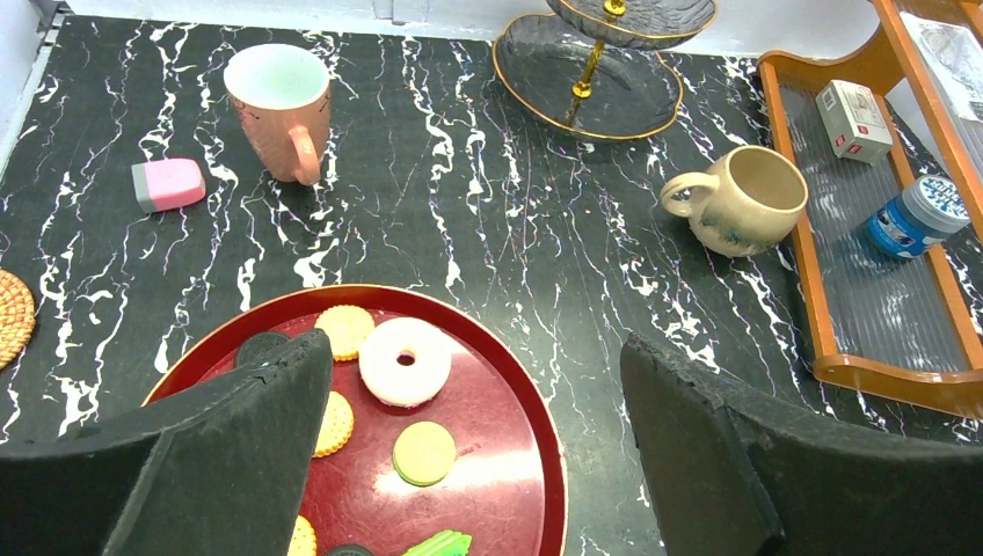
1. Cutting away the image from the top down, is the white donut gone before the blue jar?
no
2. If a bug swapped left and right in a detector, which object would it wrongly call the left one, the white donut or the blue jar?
the blue jar
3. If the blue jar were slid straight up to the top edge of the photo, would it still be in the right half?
yes
